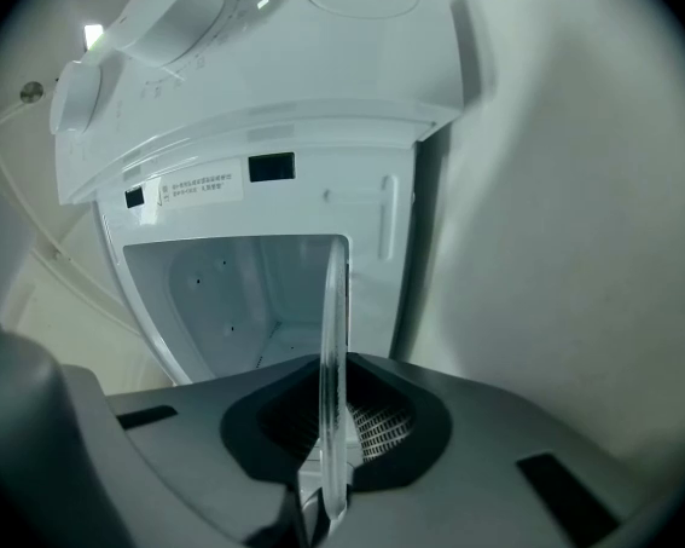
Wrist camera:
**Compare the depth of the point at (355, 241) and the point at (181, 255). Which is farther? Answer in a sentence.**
It's the point at (181, 255).

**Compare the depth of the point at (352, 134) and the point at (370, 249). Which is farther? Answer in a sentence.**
It's the point at (370, 249).

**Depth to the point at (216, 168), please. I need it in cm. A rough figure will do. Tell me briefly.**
7 centimetres.

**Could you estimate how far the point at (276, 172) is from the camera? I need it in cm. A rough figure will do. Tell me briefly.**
7 centimetres, roughly.

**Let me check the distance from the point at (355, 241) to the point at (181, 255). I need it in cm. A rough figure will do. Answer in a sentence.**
It comes to 19 centimetres.

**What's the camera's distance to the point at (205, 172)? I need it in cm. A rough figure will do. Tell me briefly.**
Approximately 7 centimetres.

